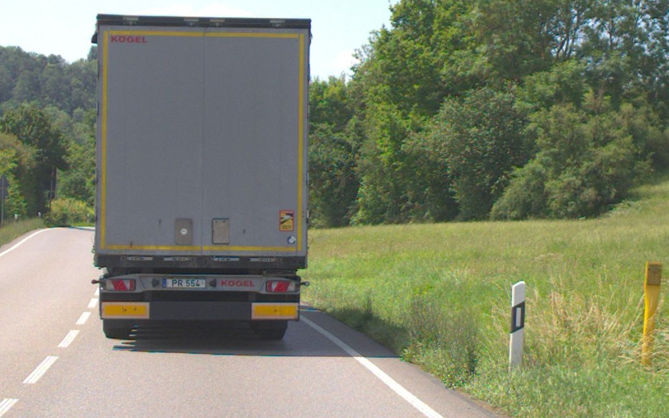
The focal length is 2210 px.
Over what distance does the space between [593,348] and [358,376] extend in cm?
256

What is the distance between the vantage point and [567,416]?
17.0 meters

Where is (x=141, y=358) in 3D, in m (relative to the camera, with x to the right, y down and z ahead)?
(-2.15, 1.66, 24.58)

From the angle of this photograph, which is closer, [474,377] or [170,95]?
[474,377]

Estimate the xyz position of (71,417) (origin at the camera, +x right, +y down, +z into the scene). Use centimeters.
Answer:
(-206, 163, 1728)

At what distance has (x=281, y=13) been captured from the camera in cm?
2562

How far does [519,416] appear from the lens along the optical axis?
59.4ft

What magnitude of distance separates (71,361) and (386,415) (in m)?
7.10

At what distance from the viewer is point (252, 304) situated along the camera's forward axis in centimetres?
2654

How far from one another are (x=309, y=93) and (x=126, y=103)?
2.13 m

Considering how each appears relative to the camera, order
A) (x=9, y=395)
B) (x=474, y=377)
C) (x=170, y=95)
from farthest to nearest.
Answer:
(x=170, y=95)
(x=474, y=377)
(x=9, y=395)

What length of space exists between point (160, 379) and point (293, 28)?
5.86 metres

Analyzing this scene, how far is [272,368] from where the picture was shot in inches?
918

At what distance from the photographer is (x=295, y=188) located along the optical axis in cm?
2565

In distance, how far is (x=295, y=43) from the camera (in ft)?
84.1

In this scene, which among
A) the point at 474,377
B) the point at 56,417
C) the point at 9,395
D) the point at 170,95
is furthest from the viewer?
the point at 170,95

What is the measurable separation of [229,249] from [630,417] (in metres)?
9.89

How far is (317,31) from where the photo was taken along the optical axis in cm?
2565

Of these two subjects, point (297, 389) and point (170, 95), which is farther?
point (170, 95)

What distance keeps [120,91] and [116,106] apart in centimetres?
41

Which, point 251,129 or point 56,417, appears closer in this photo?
point 56,417

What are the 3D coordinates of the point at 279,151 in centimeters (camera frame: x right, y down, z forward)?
(-64, -66, 2564)

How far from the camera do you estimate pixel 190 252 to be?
25.7 metres
